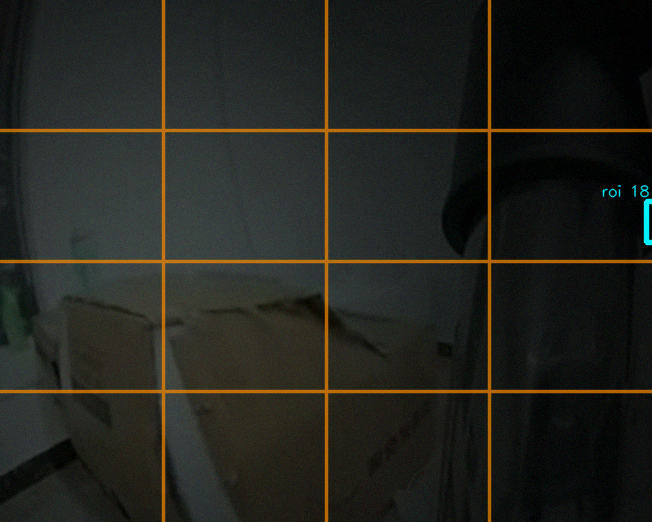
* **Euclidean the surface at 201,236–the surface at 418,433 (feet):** 4.0
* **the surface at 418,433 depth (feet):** 3.2
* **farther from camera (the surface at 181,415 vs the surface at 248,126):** surface at 248,126
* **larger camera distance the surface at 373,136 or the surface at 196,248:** surface at 373,136
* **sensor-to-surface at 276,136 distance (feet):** 6.3
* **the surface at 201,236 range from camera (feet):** 5.7
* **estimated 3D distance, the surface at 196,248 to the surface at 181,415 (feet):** 4.2
